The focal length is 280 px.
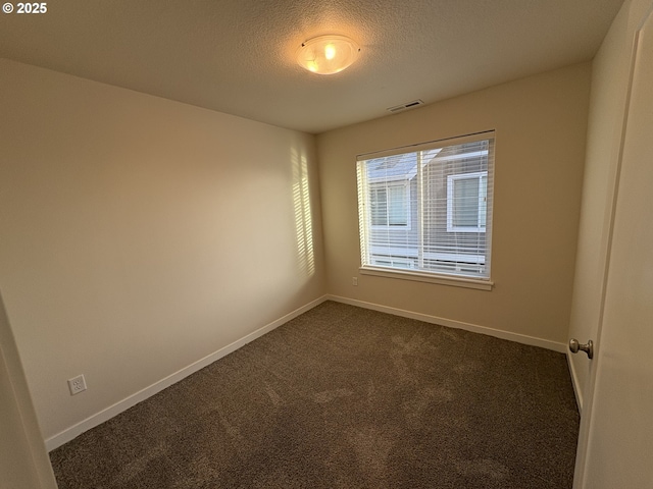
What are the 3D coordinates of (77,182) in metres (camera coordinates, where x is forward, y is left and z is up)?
(1.80, 1.62, 0.40)

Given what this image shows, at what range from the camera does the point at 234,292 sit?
9.14ft

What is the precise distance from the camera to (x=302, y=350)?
2.70m

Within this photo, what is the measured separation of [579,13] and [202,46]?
2040 mm

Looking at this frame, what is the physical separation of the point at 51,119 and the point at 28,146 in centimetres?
21

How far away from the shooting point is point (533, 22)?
1516 millimetres

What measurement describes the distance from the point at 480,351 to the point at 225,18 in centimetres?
302

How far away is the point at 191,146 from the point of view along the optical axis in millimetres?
2377

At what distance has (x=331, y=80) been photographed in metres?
2.07

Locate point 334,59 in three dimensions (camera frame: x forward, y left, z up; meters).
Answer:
(1.63, -0.05, 1.09)

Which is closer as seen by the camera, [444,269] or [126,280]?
[126,280]

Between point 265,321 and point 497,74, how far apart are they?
314 cm

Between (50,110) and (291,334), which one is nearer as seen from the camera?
(50,110)

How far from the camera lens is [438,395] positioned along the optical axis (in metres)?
1.99

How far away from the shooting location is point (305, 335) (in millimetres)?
3002

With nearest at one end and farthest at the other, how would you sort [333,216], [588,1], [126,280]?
[588,1]
[126,280]
[333,216]

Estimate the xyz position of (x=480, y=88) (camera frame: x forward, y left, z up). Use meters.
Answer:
(2.40, -1.33, 1.36)

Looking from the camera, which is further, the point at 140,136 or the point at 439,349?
the point at 439,349

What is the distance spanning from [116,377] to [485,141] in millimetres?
3596

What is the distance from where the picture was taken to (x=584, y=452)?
0.88m

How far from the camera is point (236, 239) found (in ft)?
9.14

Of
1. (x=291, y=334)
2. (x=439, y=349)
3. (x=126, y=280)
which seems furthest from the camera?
(x=291, y=334)

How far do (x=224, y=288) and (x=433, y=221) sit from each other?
7.44 feet
